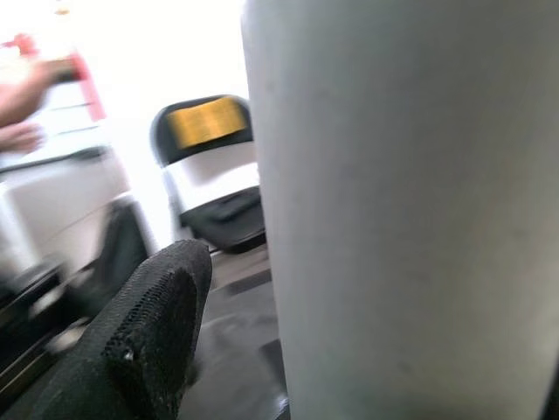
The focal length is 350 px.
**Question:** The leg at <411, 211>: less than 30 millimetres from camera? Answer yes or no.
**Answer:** no

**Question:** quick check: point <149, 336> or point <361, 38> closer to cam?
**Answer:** point <361, 38>

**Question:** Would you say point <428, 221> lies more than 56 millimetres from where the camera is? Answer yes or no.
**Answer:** no

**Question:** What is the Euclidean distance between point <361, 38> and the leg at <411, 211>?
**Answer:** 21 millimetres

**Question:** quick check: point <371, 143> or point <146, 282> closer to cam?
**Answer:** point <371, 143>

